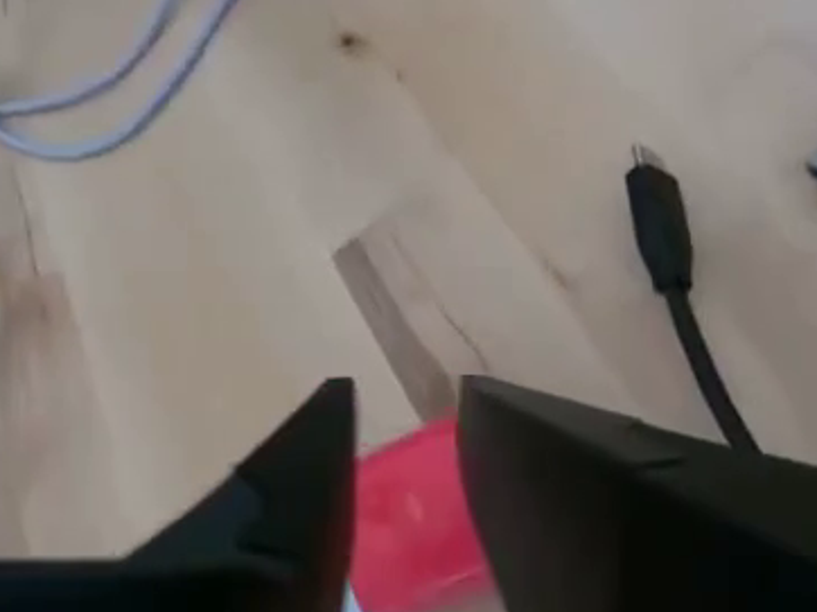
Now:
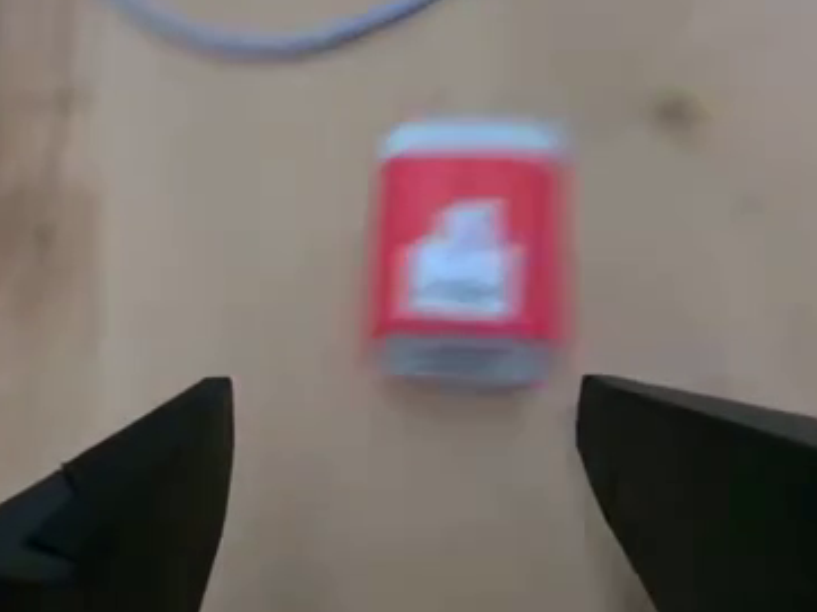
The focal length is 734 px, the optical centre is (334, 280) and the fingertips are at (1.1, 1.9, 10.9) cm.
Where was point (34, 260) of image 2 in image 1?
[42, 327]
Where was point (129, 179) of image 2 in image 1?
[75, 254]
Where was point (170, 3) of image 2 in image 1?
[64, 139]
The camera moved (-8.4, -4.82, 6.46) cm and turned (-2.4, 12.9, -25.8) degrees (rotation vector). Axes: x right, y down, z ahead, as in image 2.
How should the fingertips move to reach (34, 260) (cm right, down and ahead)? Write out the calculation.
In image 1: (42, 327)
Lens distortion: small
Without the rotation = (42, 327) rotated by (2.4, -12.9, 25.8) degrees = (-150, 112)
Shift in x = -150 - 34 = -184 px
Pixels from centre = -150 - 334 = -484 px
Depth = (focal length × move right - pixels from centre × move ahead) / shift = (734 × (-8.4) - (-484) × 6.46) / (-184) = (-6165.6 - (-3126.64)) / (-184) = -3038.96 / (-184) = 16.5 cm
Right of the camera = (x - centre x) × depth / focal length = (34 - 334) × 16.5 / 734 = -6.7 cm
Down from the camera = (y - centre y) × depth / focal length = (260 - 280) × 16.5 / 734 = -0.4 cm
Offset = (right, down, depth) - fingertips = (-6.7, -0.4, 16.5) - (1.1, 1.9, 10.9) = (-7.8, -2.3, 5.6) cm
Between the fingers? no
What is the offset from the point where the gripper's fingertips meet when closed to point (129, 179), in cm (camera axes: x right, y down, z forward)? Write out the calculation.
In image 1: (75, 254)
Lens distortion: small
Without the rotation = (75, 254) rotated by (2.4, -12.9, 25.8) degrees = (-76, 57)
Shift in x = -76 - 129 = -205 px
Pixels from centre = -76 - 334 = -410 px
Depth = (focal length × move right - pixels from centre × move ahead) / shift = (734 × (-8.4) - (-410) × 6.46) / (-205) = (-6165.6 - (-2648.6)) / (-205) = -3517 / (-205) = 17.2 cm
Right of the camera = (x - centre x) × depth / focal length = (129 - 334) × 17.2 / 734 = -4.8 cm
Down from the camera = (y - centre y) × depth / focal length = (179 - 280) × 17.2 / 734 = -2.4 cm
Offset = (right, down, depth) - fingertips = (-4.8, -2.4, 17.2) - (1.1, 1.9, 10.9) = (-5.9, -4.3, 6.3) cm
Between the fingers? no
